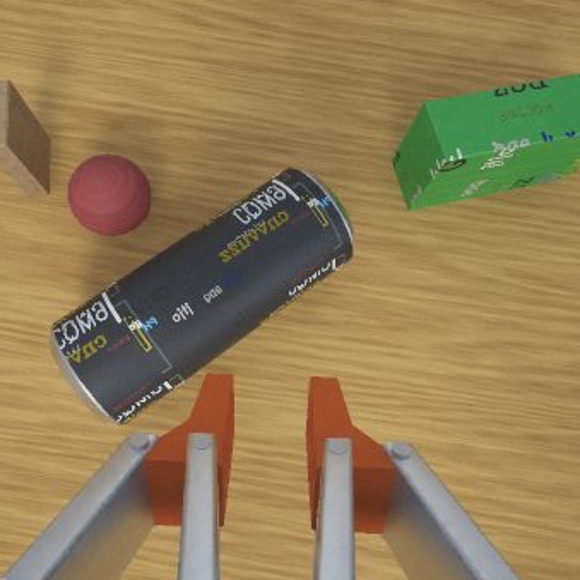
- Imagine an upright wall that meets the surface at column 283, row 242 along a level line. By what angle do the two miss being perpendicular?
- 16°
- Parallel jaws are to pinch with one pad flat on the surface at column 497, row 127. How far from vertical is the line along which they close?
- 0°
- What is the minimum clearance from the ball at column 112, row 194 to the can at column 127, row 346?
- 2.4 cm
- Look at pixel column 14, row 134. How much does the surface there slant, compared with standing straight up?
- 2°
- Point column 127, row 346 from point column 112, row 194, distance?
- 7.5 cm
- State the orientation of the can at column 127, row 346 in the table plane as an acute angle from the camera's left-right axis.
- 38°
